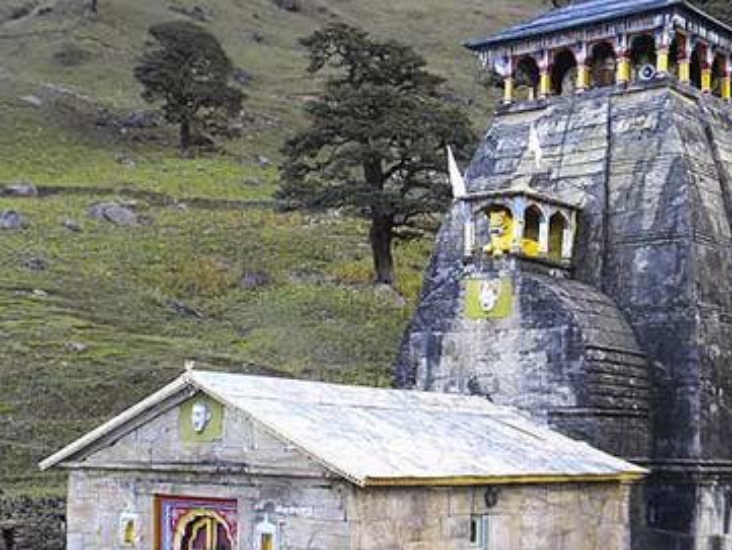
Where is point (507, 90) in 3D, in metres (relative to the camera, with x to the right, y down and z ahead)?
(2.34, -3.05, 21.86)

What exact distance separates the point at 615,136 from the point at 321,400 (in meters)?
7.21

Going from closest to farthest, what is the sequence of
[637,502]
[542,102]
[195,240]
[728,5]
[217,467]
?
[217,467]
[637,502]
[542,102]
[728,5]
[195,240]

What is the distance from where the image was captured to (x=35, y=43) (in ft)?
239

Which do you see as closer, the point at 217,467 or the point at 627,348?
the point at 217,467

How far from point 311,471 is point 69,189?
38018 millimetres

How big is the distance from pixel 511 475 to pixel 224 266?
2718cm

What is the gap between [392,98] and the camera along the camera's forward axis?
130 ft

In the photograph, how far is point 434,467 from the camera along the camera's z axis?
46.3ft

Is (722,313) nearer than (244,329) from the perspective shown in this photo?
Yes

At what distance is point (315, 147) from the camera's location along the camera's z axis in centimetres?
4060

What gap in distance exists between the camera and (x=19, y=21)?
7938cm

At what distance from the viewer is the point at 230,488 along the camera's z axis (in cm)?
1446

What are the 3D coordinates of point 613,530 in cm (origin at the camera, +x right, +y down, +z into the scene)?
(316, 327, 1686)

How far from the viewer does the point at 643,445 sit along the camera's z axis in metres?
17.9

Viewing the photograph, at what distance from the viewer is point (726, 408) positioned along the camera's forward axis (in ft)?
59.8

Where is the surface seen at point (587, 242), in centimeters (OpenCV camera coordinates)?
(323, -47, 1933)

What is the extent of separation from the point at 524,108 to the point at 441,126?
695 inches

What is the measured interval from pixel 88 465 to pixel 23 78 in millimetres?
53080

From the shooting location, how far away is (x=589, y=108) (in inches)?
806

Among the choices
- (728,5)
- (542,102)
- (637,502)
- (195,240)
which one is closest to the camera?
(637,502)

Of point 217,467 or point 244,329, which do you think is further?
point 244,329

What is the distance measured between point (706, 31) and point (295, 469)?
35.2 ft
